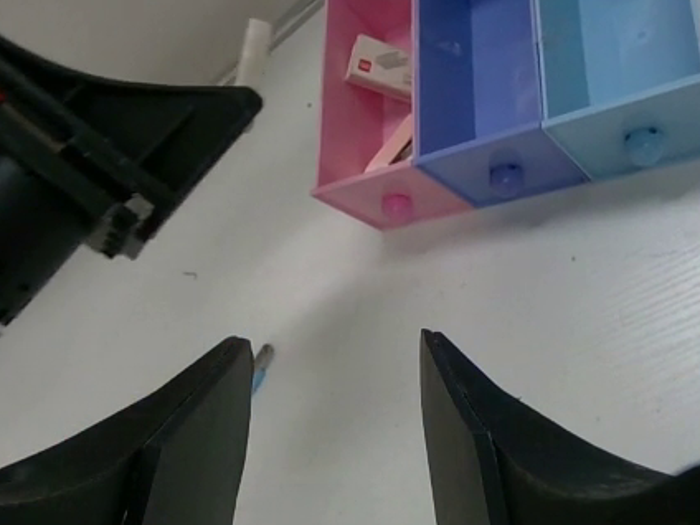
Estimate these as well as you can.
What depth would a depth sensor at the camera report for the white bench located at (x=652, y=326)?
1. 328 millimetres 2. 643 millimetres 3. 2477 millimetres 4. 1262 millimetres
1. 328 millimetres
Which one is more in the foreground, the point at (x=593, y=198) or the point at (x=380, y=78)?
1. the point at (x=593, y=198) 2. the point at (x=380, y=78)
1. the point at (x=593, y=198)
How far is it from the white bench located at (x=652, y=326) over to the point at (x=418, y=443)?
1. 151 millimetres 2. 838 millimetres 3. 473 millimetres 4. 267 millimetres
1. 151 millimetres
